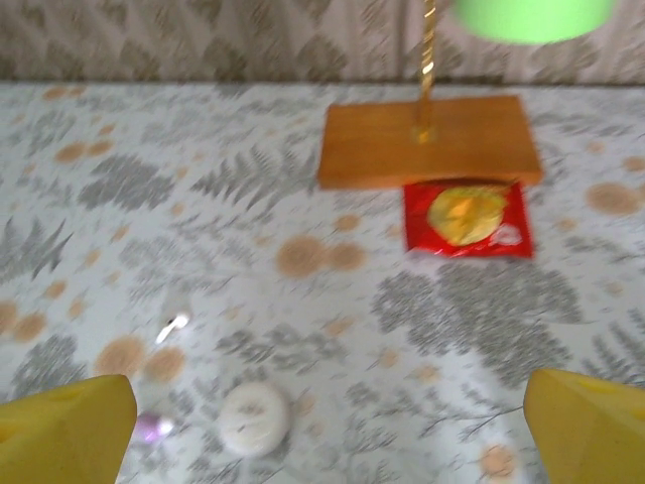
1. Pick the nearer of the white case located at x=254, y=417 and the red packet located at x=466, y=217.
The white case.
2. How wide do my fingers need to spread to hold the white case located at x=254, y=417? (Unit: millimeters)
50 millimeters.
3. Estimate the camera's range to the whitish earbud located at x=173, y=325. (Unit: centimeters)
32.3 centimeters.
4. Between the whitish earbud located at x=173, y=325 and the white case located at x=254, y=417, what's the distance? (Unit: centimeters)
10.9 centimeters.
